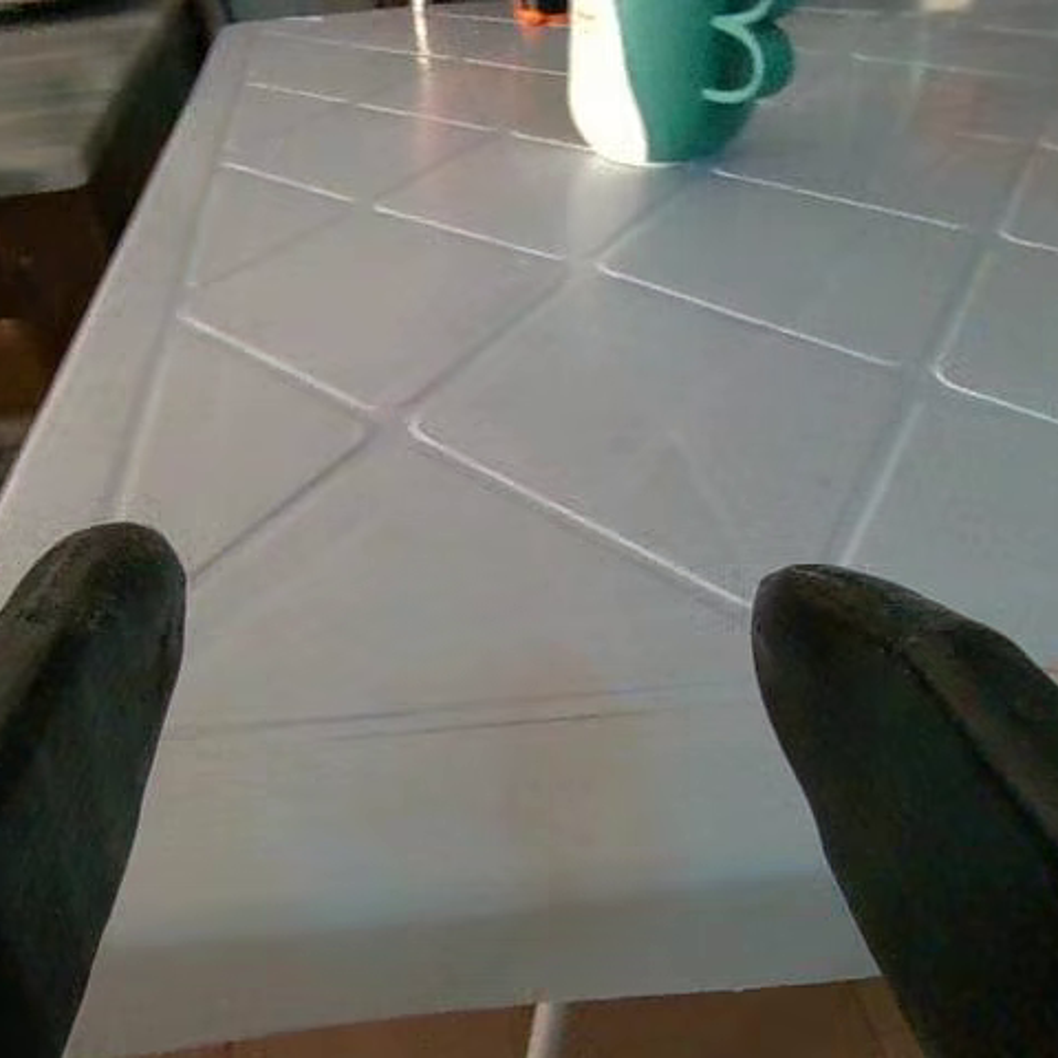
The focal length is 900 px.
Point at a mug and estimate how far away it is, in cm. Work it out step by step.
Pixel: (668, 76)
Edge pixels: (569, 82), (787, 82)
Span in pixels = 787 − 569 = 218 px
True span ≈ 8.3 cm
Distance from the camera = focal length × true span / span in pixels = 900 × 8.3 / 218 = 34.3 cm
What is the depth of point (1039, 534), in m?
0.180
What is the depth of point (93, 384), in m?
0.251
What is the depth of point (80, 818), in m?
0.073
